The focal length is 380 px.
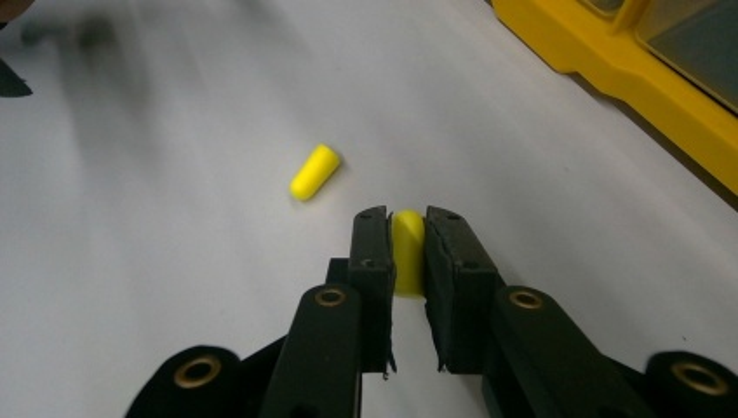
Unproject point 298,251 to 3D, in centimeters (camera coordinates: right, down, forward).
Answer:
(-2.9, 1.8, 15.6)

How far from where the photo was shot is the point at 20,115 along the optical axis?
214 millimetres

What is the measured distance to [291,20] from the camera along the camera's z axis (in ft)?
0.73

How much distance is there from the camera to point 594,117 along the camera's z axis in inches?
6.62

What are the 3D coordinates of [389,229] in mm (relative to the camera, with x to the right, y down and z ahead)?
(5, 5, 90)

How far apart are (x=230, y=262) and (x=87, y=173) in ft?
0.32

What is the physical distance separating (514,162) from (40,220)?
222 mm

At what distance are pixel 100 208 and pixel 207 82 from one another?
8.5 cm

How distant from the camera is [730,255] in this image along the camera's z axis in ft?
0.44

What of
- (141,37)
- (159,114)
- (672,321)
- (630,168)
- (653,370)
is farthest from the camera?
(141,37)

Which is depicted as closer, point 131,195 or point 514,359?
point 514,359

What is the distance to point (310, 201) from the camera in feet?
0.55

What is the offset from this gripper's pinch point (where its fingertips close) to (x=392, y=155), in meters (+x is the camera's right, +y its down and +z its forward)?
(0.002, -0.031, 0.060)

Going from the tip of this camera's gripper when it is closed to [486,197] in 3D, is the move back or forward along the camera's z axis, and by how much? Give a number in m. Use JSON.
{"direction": "forward", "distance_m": 0.045}

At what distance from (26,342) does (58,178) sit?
0.08 m

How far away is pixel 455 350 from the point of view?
0.07m

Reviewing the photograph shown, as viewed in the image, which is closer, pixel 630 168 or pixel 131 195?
pixel 630 168

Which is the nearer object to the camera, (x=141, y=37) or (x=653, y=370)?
(x=653, y=370)

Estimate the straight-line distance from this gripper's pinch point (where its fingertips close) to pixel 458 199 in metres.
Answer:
0.06

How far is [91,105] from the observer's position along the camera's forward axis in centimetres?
21.1

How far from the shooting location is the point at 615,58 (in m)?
0.15

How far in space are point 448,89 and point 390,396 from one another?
0.455 ft

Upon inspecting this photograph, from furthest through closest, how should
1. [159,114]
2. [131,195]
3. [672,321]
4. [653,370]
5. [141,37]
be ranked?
[141,37] → [159,114] → [131,195] → [672,321] → [653,370]

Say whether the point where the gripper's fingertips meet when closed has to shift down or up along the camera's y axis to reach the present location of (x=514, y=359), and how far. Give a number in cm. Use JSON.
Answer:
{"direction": "down", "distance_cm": 1.6}

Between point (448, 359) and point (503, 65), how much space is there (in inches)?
6.35

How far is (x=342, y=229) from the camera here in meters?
0.16

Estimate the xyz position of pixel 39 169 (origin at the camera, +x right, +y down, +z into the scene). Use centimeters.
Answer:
(-17.0, -2.0, 19.4)
